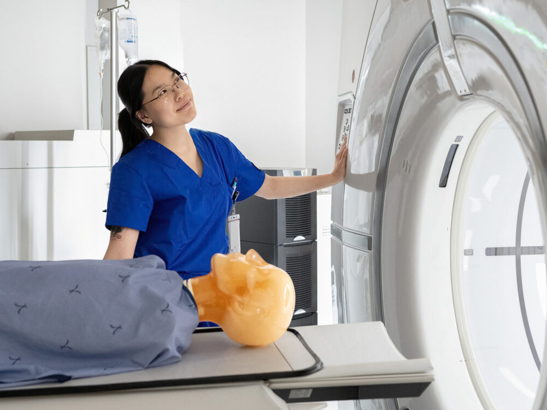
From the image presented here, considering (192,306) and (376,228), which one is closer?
(192,306)

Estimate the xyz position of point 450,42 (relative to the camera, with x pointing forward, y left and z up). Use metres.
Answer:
(1.18, -0.38, 0.35)

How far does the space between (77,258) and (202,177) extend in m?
1.60

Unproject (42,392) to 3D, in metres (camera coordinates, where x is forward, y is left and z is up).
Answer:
(0.84, 0.35, -0.28)

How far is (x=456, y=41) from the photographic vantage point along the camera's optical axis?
1.16 m

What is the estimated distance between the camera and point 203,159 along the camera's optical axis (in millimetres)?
1573

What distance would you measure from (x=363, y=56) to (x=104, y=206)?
173 cm

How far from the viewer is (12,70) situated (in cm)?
308

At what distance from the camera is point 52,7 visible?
3178mm

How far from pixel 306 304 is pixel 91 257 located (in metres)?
1.24

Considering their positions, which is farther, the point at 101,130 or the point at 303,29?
the point at 303,29

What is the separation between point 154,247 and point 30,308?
608 mm

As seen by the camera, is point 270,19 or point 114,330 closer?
point 114,330

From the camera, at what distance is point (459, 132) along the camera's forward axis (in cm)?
138

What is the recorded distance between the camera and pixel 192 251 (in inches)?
58.1

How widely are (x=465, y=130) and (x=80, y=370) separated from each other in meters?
1.04

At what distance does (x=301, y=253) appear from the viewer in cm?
322

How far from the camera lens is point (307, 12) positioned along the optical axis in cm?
445

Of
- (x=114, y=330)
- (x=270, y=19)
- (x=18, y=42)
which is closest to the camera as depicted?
(x=114, y=330)

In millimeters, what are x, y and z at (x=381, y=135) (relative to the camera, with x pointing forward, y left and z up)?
(1535, -297, 192)

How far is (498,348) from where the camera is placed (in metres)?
1.59

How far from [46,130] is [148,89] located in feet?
6.31

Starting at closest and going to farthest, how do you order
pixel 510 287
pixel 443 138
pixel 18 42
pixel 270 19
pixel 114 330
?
1. pixel 114 330
2. pixel 443 138
3. pixel 510 287
4. pixel 18 42
5. pixel 270 19
